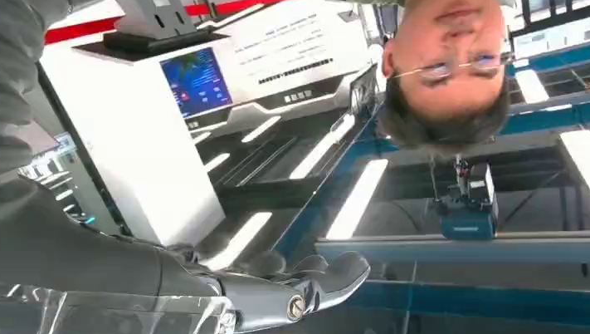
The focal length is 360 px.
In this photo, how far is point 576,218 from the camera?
274.5cm

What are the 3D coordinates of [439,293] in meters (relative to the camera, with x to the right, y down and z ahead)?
(0.832, 0.734, 2.098)

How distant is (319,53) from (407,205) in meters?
3.543

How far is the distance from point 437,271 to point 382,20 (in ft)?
5.263

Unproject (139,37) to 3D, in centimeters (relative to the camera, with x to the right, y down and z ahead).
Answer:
(-51.6, -42.9, 116.4)

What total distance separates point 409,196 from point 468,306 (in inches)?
52.90

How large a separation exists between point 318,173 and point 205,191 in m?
1.273

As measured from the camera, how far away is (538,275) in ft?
7.130

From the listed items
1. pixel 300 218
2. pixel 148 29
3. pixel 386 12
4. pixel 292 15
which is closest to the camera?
pixel 148 29

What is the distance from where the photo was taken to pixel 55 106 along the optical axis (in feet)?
10.643

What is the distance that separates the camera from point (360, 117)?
16.436ft

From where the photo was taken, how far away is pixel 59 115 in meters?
3.259

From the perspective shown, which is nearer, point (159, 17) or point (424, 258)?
point (159, 17)

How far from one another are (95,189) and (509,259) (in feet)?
11.575

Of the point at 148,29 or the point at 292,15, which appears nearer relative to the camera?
the point at 148,29

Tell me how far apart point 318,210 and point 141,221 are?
5.536ft

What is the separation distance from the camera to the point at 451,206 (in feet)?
6.715

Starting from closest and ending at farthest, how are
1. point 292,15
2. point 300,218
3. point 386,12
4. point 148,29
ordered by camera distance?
point 148,29 < point 386,12 < point 300,218 < point 292,15

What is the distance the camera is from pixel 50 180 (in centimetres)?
355.0

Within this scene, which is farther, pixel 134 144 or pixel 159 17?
pixel 134 144

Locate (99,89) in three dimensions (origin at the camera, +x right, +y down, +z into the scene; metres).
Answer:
(-1.700, -0.677, 3.022)

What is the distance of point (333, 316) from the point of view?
2330mm

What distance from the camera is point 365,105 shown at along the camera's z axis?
16.988 ft
